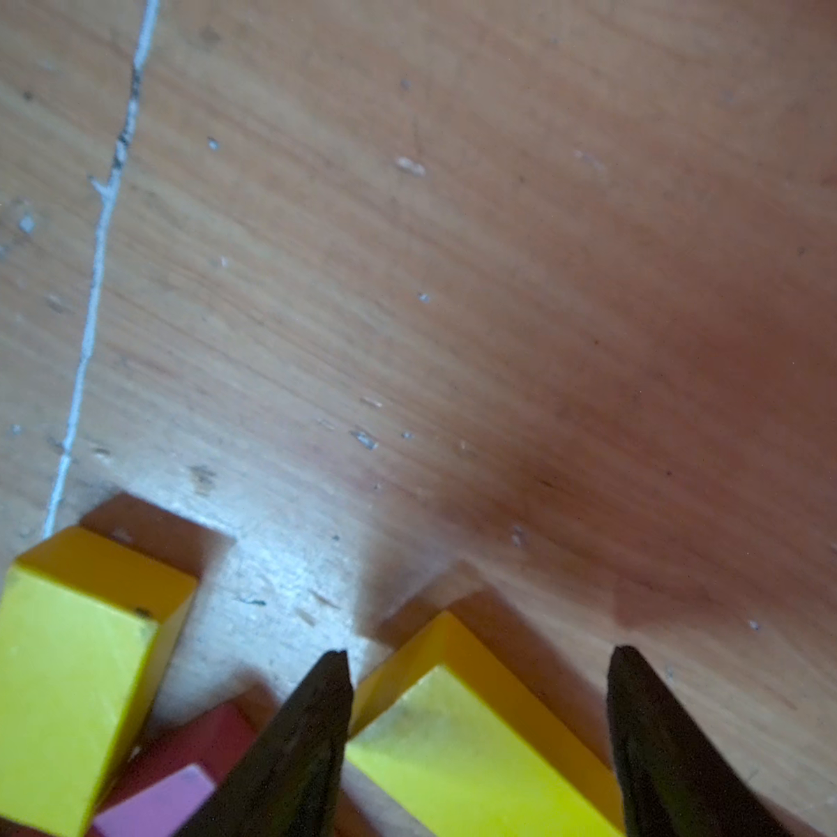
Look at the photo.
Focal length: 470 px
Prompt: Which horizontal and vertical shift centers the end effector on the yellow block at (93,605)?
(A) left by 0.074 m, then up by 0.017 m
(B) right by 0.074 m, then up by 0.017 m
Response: A

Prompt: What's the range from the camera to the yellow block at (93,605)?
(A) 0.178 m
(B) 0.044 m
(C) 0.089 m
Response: C

